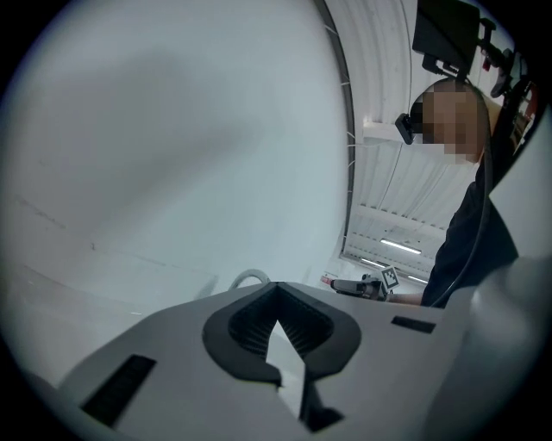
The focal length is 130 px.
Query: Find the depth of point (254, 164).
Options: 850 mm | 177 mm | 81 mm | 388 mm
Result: 388 mm
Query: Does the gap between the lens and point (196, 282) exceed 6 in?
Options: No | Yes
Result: Yes
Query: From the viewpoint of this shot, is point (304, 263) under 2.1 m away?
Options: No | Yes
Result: Yes
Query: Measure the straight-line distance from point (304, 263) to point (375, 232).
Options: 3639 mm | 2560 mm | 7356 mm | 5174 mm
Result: 3639 mm
